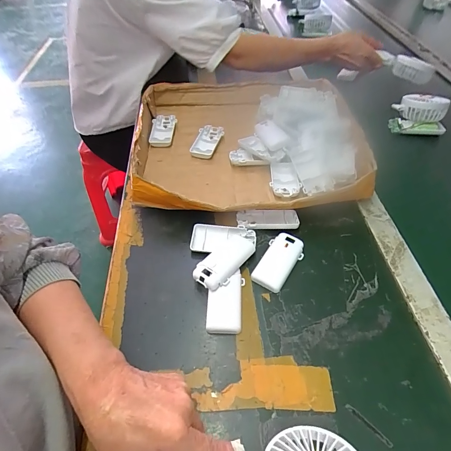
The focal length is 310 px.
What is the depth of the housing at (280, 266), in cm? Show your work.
Endpoints: (294, 236), (264, 287)
Physical size ≈ 8.6 cm
Size in pixels = √((294 - 264)² + (287 - 236)²) = 59 px
Depth = focal length × physical size / size in pixels = 310 × 8.6 / 59 = 45.2 cm
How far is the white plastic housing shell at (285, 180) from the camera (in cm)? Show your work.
Endpoints: (285, 162), (285, 198)
Physical size ≈ 6.3 cm
Size in pixels = 198 - 162 = 36 px
Depth = focal length × physical size / size in pixels = 310 × 6.3 / 36 = 54.2 cm
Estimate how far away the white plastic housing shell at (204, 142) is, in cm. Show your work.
Endpoints: (214, 126), (198, 158)
Physical size ≈ 7.2 cm
Size in pixels = √((214 - 198)² + (158 - 126)²) = 36 px
Depth = focal length × physical size / size in pixels = 310 × 7.2 / 36 = 62.0 cm
